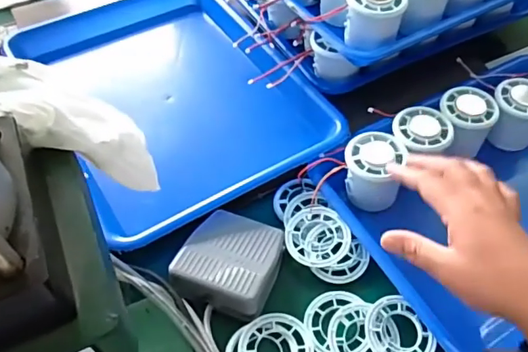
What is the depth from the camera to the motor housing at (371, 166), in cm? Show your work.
Edge pixels: (375, 131), (375, 212)
Real size across the line of sight ≈ 7.6 cm
Size in pixels = 212 - 131 = 81 px
Focal length ≈ 510 px
Distance = focal length * real size / size in pixels = 510 * 7.6 / 81 = 47.9 cm
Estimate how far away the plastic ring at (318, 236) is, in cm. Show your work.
Edge pixels: (284, 236), (351, 236)
Real size across the line of sight ≈ 6.0 cm
Size in pixels = 351 - 284 = 67 px
Distance = focal length * real size / size in pixels = 510 * 6.0 / 67 = 45.7 cm
